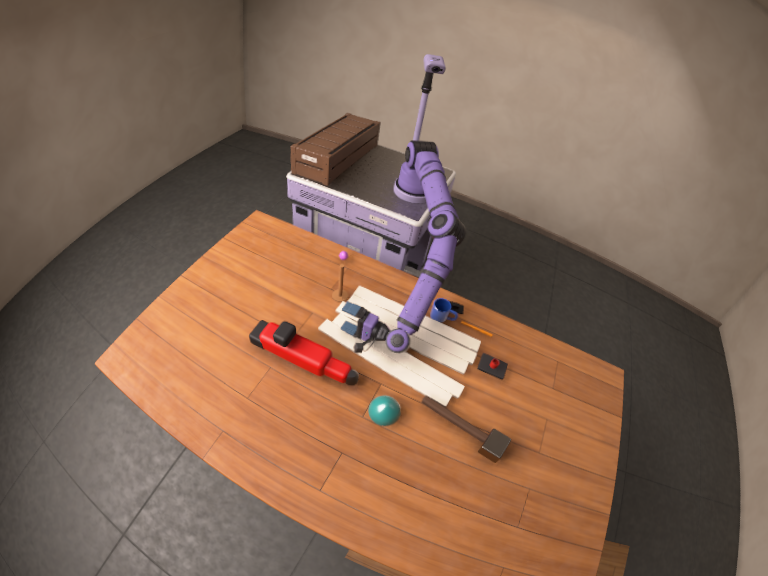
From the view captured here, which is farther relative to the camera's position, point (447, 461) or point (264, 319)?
point (264, 319)

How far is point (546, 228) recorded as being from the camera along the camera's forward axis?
326.1 cm

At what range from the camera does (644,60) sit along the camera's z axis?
73.75 inches

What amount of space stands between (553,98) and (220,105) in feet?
11.050

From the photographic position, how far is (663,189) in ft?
7.972

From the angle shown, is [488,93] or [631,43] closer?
[631,43]

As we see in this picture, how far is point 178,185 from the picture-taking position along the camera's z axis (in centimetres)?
305.5

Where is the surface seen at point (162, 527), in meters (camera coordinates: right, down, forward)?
(-1.084, 1.173, 1.284)

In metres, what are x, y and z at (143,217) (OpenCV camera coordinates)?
(-2.125, -0.623, 2.702)

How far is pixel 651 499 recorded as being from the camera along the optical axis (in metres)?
1.613

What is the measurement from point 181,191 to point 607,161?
12.553 feet

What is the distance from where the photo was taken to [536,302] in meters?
2.625

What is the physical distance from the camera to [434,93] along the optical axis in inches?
113.32

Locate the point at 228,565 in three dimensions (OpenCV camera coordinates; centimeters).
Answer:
(-72.2, 128.9, 124.3)

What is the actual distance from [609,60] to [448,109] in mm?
1467

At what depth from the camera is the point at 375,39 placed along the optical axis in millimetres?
2726

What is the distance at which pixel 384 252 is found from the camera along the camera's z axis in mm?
1691

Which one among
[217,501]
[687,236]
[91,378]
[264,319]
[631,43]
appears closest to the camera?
[264,319]

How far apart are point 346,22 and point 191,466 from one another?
11.753 ft

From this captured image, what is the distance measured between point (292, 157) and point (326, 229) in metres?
0.401

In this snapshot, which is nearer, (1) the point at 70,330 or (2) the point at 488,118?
(1) the point at 70,330

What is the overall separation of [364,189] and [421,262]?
83.3 cm

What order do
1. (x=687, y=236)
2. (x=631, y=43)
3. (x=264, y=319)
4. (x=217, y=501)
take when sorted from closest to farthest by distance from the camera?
(x=264, y=319) < (x=217, y=501) < (x=631, y=43) < (x=687, y=236)
